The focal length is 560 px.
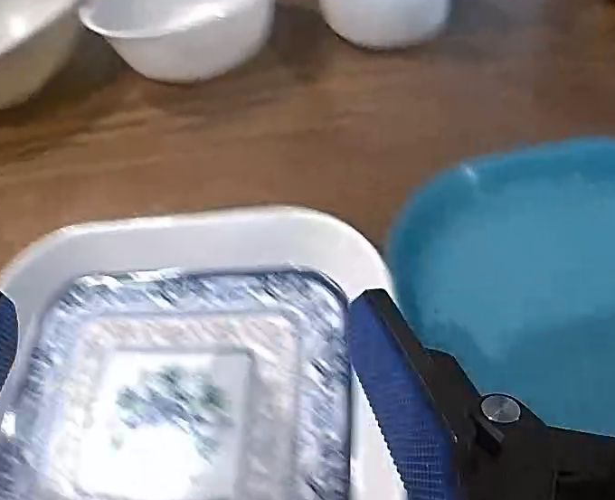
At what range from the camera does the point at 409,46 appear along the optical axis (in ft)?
0.923

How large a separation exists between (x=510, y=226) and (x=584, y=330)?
48 mm

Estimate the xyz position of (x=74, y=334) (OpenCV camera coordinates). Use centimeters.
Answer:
(-8.4, 3.3, 19.3)

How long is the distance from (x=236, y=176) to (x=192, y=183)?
2.0 cm

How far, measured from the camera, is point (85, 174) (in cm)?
25.2

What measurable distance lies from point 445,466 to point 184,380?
4.65 inches

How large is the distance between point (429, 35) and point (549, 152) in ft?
0.389

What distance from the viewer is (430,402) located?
0.284 ft

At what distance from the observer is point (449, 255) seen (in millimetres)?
191

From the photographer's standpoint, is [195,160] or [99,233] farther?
[195,160]

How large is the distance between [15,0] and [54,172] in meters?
0.161

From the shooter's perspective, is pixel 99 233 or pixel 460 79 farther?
pixel 460 79

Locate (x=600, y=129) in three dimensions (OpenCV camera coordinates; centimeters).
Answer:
(13.6, -4.7, 22.6)

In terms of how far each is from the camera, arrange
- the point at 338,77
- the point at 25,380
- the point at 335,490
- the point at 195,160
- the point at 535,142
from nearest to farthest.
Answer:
1. the point at 335,490
2. the point at 25,380
3. the point at 535,142
4. the point at 195,160
5. the point at 338,77

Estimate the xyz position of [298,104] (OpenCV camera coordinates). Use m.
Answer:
(-0.003, -0.070, 0.264)

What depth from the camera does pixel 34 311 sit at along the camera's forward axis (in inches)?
7.76

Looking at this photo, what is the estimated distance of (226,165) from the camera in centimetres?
24.4

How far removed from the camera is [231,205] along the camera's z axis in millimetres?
228

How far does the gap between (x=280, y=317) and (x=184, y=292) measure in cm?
3.7

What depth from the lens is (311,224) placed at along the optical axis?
19.3 centimetres

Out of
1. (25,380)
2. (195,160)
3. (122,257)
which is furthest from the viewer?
(195,160)

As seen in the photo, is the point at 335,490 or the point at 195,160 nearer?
the point at 335,490

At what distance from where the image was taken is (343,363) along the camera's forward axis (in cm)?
17.6
